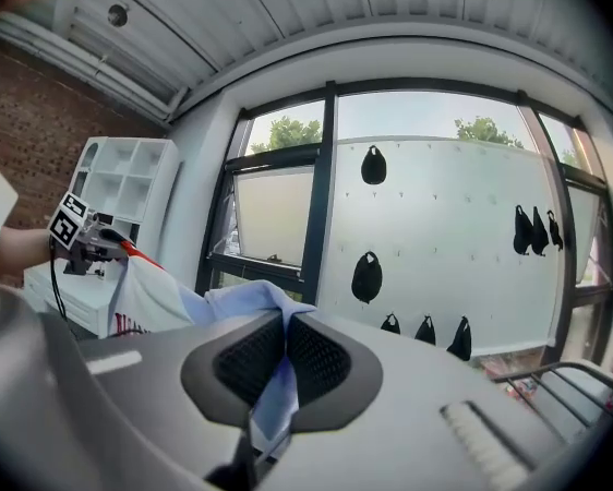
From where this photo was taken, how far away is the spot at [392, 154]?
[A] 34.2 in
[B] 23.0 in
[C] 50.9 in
[A]

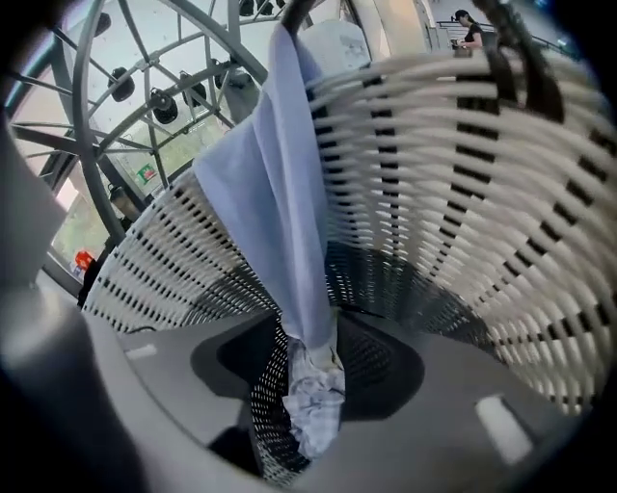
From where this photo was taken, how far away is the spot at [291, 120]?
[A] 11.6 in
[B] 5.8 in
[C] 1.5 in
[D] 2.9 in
[D]

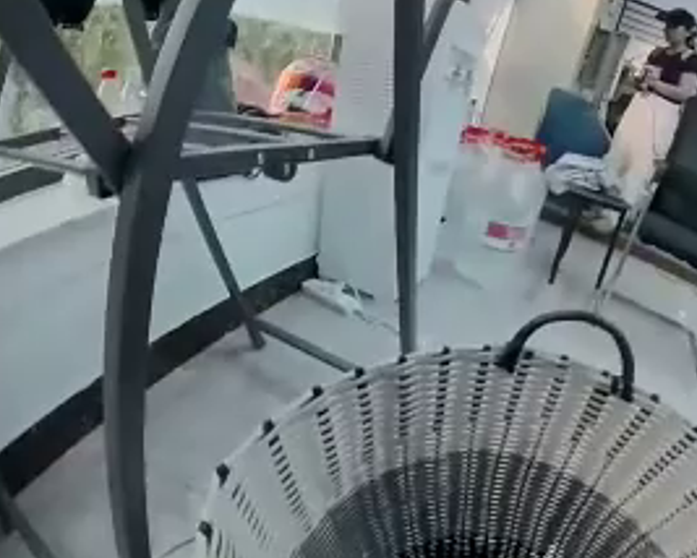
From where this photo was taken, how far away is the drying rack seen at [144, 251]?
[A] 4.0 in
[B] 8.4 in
[B]

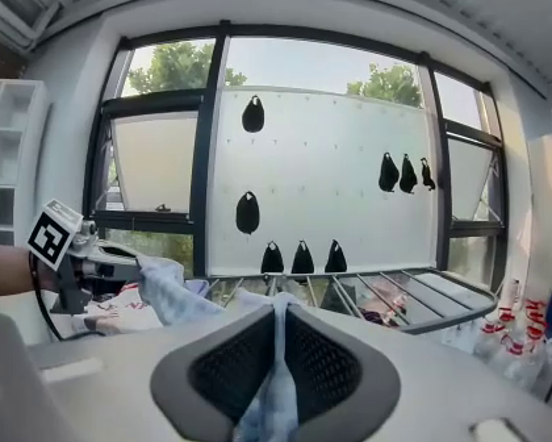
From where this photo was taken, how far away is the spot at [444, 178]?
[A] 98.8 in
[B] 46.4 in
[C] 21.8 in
[B]

